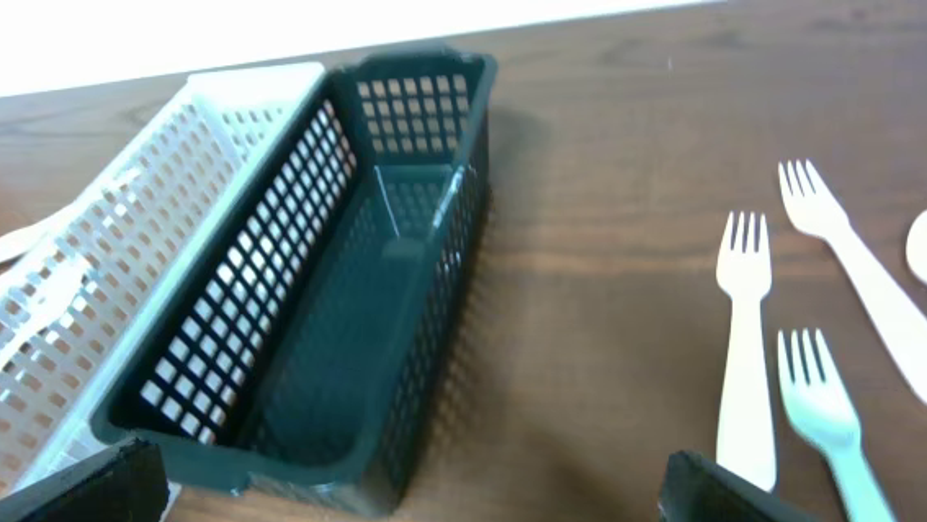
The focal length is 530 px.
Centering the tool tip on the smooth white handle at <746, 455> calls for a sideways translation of 148 mm to the right.
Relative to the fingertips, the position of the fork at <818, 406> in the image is higher.
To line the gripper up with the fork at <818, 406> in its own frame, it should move 185 mm to the right and 75 mm down.
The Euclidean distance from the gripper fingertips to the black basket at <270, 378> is 239 mm.
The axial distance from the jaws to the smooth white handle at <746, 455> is 111 mm.
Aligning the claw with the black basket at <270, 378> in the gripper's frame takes 84 mm to the left and 108 mm down.
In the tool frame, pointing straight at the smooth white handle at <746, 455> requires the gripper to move down.
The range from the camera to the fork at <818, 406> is 238 mm.
